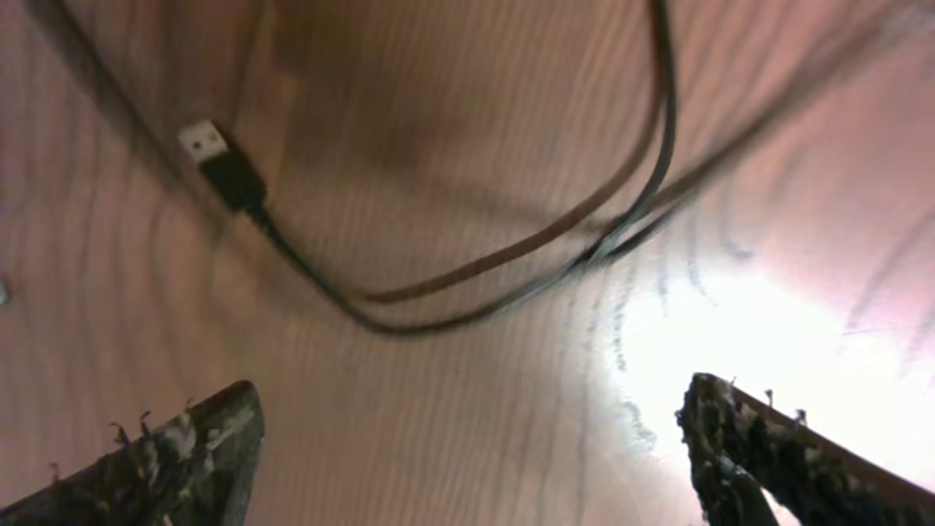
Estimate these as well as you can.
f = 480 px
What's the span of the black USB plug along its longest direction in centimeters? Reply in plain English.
A ruler laid along the black USB plug would read about 3.9 centimeters.
